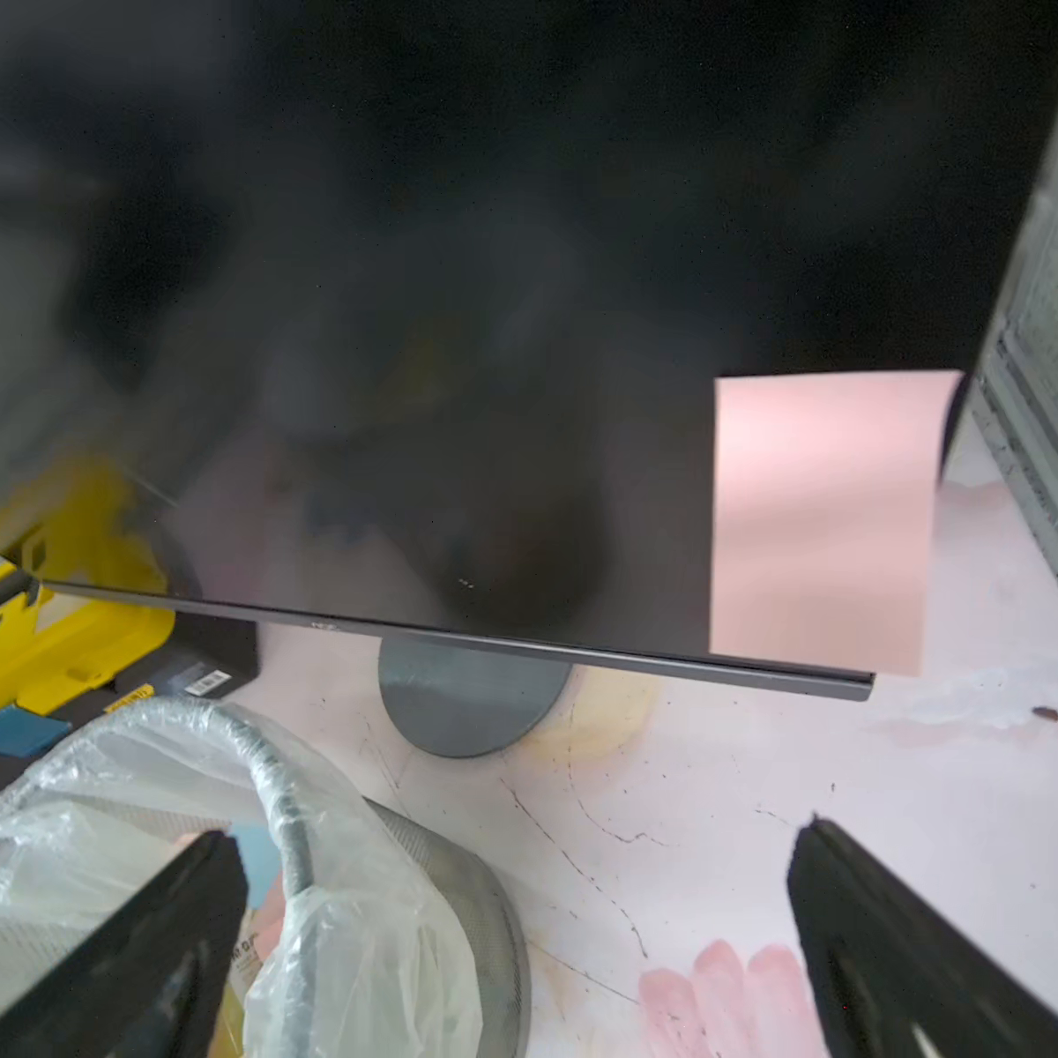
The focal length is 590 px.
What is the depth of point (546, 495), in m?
0.209
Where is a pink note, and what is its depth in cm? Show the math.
Pixel: (826, 443)
Edge pixels: (815, 664), (839, 374)
Apparent size = sqrt((839 - 815)^2 + (664 - 374)^2) = 291 px
Actual size ≈ 7.2 cm
Depth = focal length * actual size / apparent size = 590 * 7.2 / 291 = 14.6 cm
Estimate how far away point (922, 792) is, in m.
0.375
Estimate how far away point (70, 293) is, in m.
0.193
